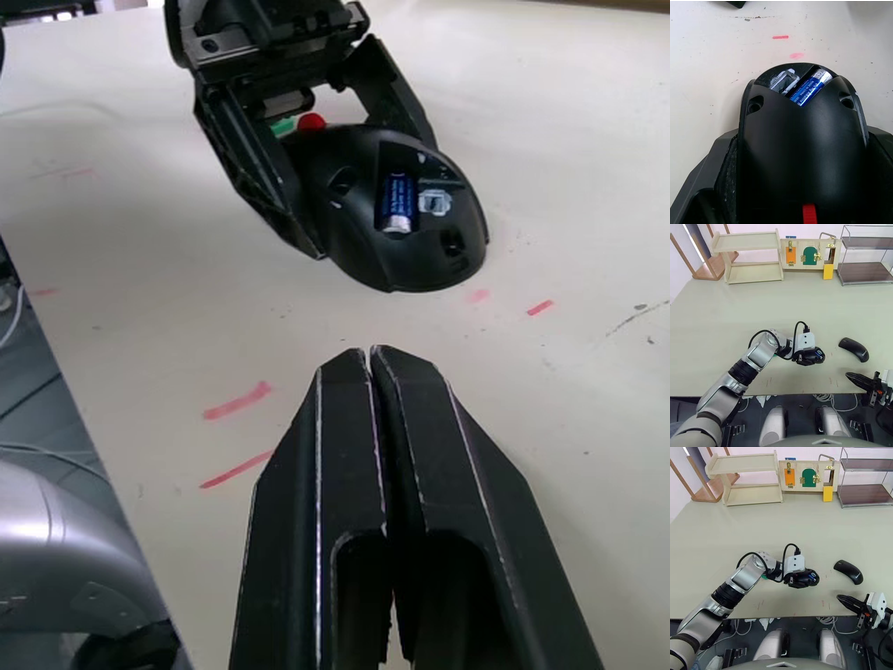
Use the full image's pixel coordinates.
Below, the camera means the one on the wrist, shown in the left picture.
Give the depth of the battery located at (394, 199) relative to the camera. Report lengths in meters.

0.20 metres, roughly.

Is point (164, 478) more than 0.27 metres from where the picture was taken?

no

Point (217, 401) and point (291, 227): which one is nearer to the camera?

That would be point (217, 401).

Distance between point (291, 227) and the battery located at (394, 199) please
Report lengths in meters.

About 0.04 metres.

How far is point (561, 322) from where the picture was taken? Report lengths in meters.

Its depth is about 0.18 metres.

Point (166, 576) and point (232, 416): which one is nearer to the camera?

Point (166, 576) is the nearer one.

